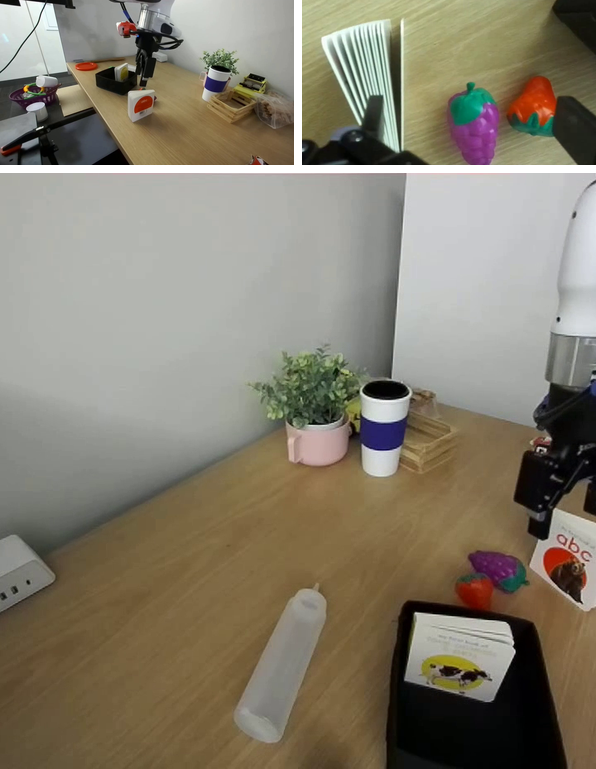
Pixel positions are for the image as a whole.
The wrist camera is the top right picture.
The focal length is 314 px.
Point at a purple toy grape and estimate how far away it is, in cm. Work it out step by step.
Position in the image: (475, 131)
Edges: (449, 126), (498, 126)
Size in pixels = 498 - 449 = 49 px
Physical size ~ 3.8 cm
Depth = focal length * physical size / size in pixels = 314 * 3.8 / 49 = 24.4 cm
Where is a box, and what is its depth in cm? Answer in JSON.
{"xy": [587, 3], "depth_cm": 22.6}
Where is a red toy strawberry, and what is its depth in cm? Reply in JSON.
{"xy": [535, 103], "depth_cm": 25.7}
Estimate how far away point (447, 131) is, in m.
0.30
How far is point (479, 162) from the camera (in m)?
0.27
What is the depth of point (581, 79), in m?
0.29
